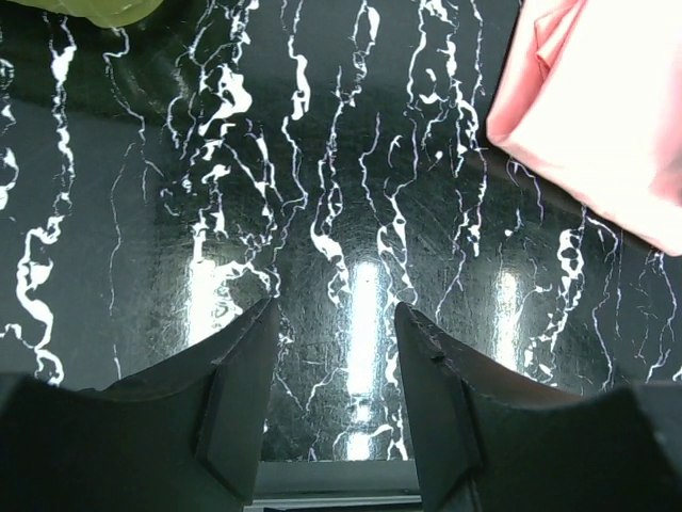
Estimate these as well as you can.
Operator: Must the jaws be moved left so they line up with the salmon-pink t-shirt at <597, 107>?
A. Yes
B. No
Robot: B. No
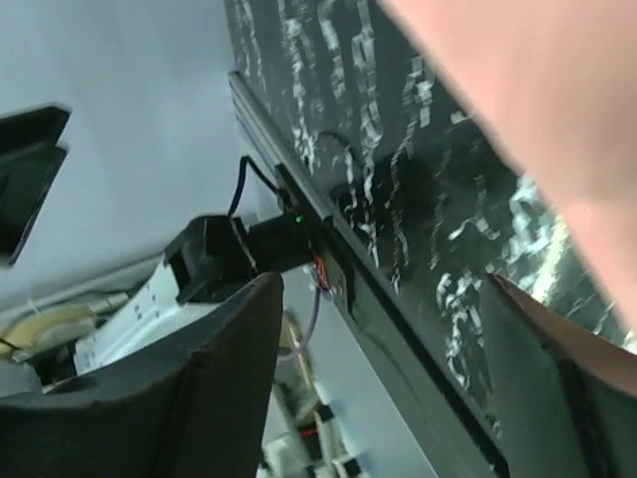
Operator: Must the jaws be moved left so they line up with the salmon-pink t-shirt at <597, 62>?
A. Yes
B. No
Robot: B. No
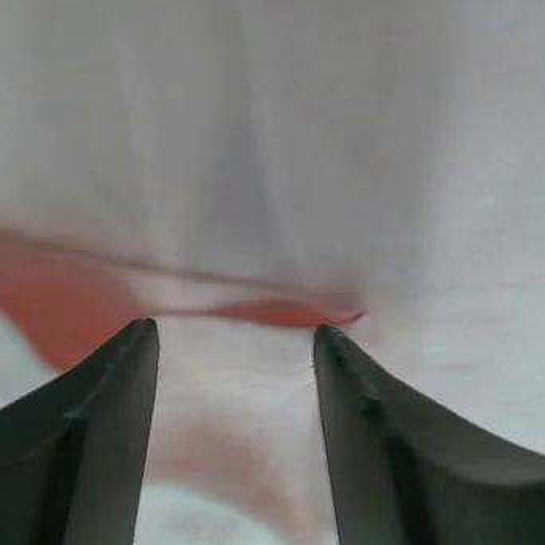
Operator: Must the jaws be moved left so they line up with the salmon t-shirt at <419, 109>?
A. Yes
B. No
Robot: B. No
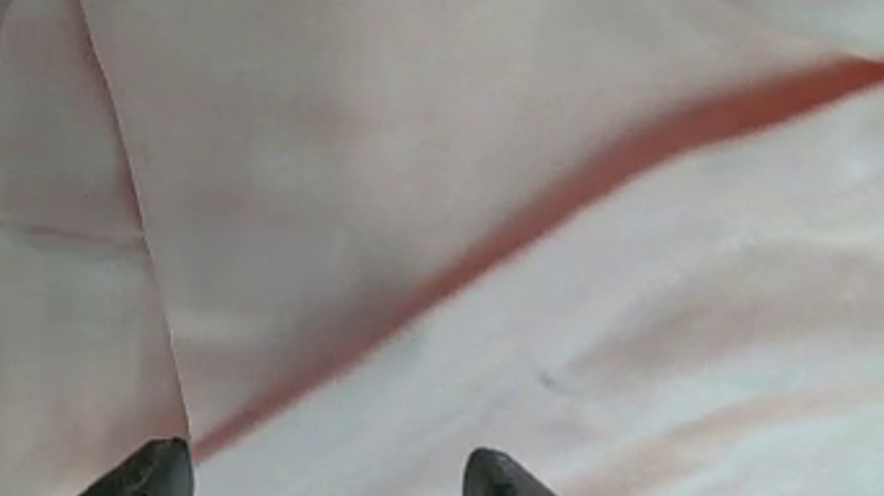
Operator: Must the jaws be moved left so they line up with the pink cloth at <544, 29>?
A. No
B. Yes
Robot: A. No
